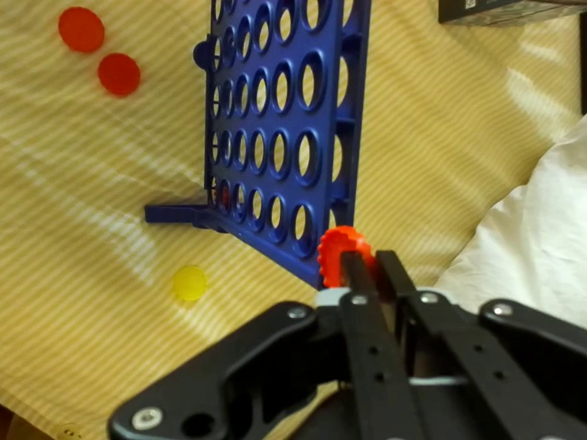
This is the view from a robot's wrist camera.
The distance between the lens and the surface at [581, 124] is 514 mm.
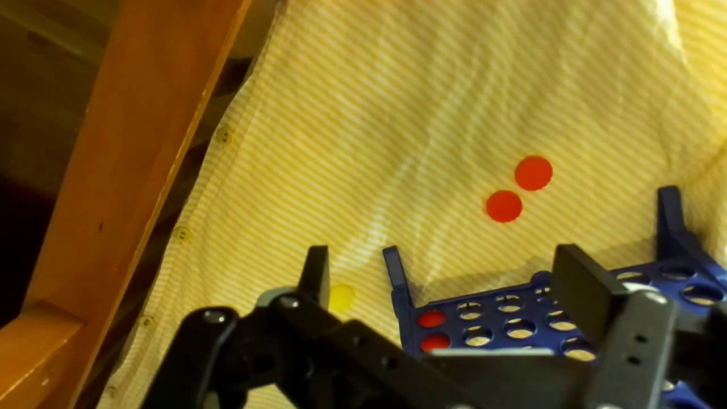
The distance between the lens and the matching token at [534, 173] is 375 mm.
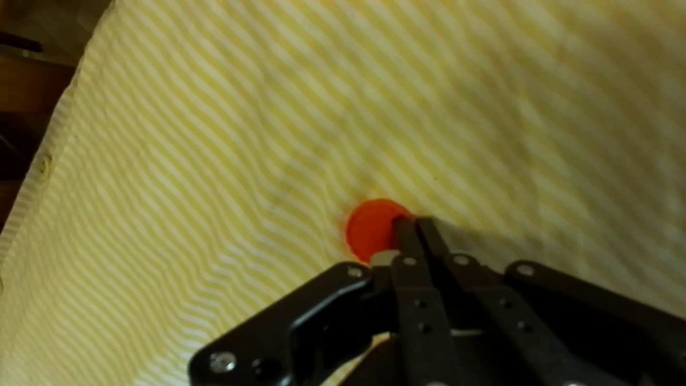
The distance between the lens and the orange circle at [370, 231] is 169 mm.
